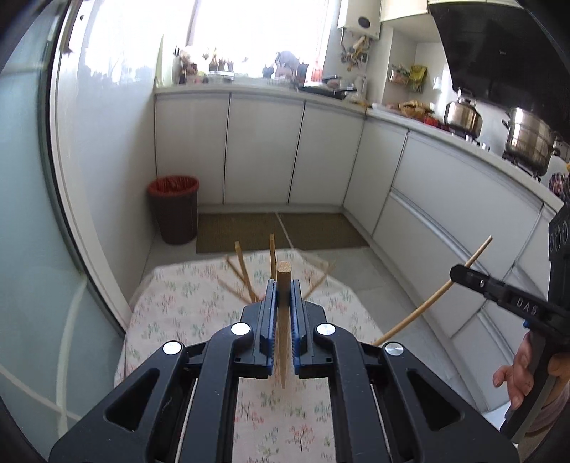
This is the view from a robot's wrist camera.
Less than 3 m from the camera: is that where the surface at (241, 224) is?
yes
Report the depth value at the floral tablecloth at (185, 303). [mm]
490 mm
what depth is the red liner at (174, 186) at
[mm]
1044 mm
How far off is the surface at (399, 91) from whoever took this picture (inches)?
50.2 in
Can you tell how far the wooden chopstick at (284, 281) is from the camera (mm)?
117 mm
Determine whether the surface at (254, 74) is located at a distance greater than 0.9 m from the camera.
yes
